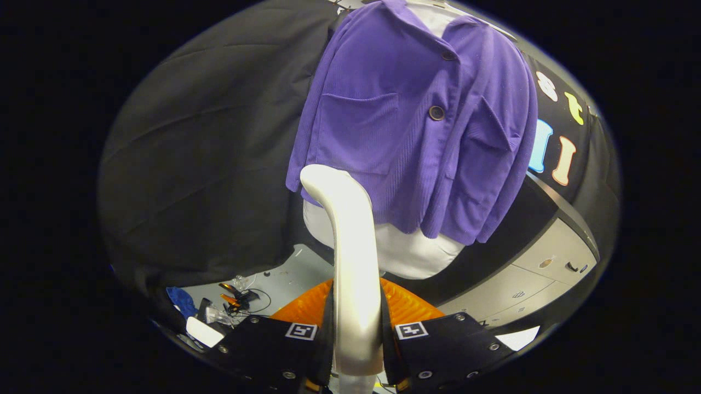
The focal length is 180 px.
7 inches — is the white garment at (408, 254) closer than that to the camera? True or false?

false

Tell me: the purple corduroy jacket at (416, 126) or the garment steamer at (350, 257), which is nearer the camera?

the garment steamer

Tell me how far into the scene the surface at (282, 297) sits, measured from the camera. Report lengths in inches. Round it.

about 43 inches

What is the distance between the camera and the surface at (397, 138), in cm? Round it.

about 21 centimetres

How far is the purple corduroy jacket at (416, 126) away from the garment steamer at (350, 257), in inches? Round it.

about 7 inches

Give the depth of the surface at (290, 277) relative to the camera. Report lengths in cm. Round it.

about 118 centimetres

